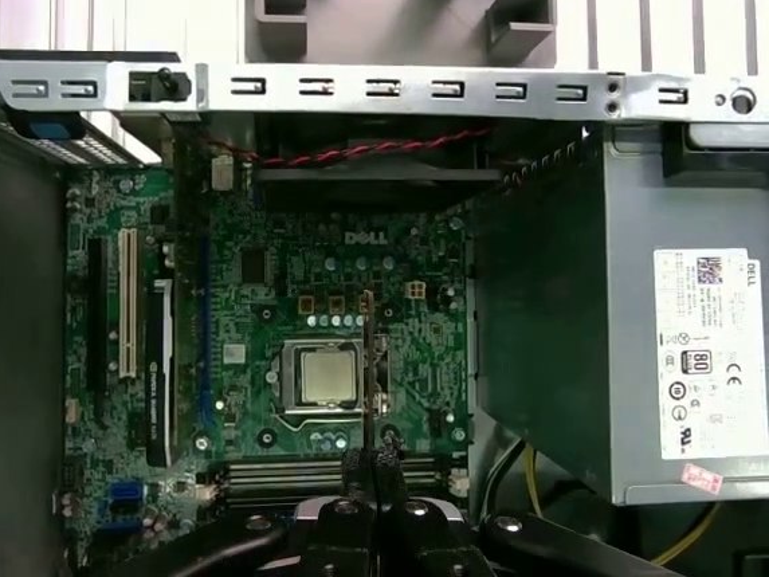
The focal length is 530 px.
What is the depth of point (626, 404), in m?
0.195
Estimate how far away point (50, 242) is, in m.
0.307
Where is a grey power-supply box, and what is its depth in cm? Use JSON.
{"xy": [624, 322], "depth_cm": 19.6}
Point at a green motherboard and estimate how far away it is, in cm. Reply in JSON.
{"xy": [215, 321], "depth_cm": 32.5}
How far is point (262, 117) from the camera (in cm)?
17.9
